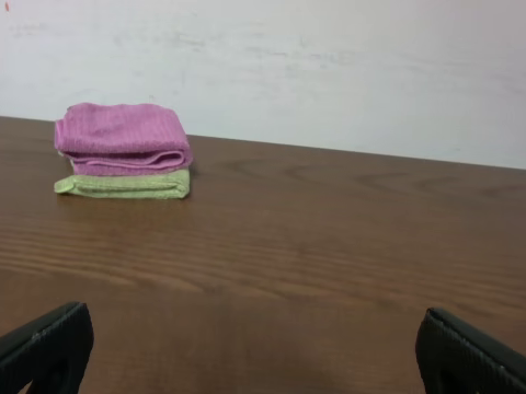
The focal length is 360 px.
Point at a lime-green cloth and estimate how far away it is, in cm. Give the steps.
Pixel: (163, 186)
Edges: (55, 190), (189, 183)
Size in pixels = √((189 − 55)² + (190 − 183)²) = 134 px
True size ≈ 15.7 cm
Depth = focal length × true size / size in pixels = 360 × 15.7 / 134 = 42.2 cm
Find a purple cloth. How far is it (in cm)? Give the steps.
Pixel: (122, 140)
Edges: (55, 139), (186, 139)
Size in pixels = 186 − 55 = 131 px
True size ≈ 15.1 cm
Depth = focal length × true size / size in pixels = 360 × 15.1 / 131 = 41.5 cm
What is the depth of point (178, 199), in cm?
44.7
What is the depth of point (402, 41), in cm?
55.7
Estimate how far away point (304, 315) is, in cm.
31.1
